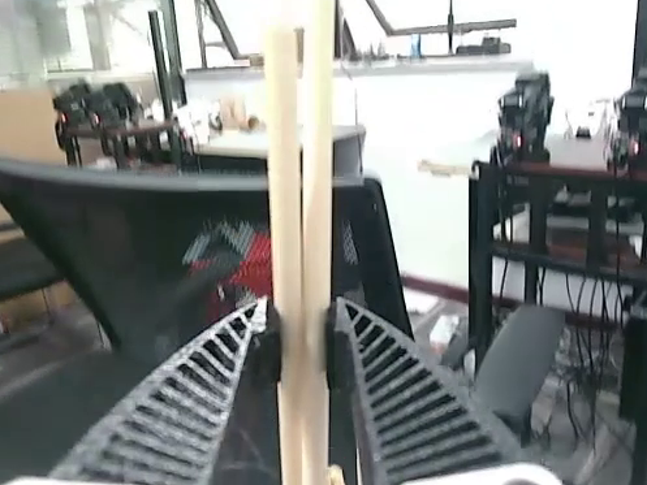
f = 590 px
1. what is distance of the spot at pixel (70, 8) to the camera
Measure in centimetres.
I'd say 259.9 centimetres.
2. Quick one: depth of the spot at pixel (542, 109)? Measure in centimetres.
113.7 centimetres, roughly.
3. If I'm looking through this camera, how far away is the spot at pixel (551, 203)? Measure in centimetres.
The spot at pixel (551, 203) sits about 120.6 centimetres away.
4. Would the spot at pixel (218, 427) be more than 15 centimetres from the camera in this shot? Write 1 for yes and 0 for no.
0
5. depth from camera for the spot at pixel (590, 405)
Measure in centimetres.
It's about 163.3 centimetres away.
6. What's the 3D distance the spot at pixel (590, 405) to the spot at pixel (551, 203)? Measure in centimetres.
~72.6 centimetres
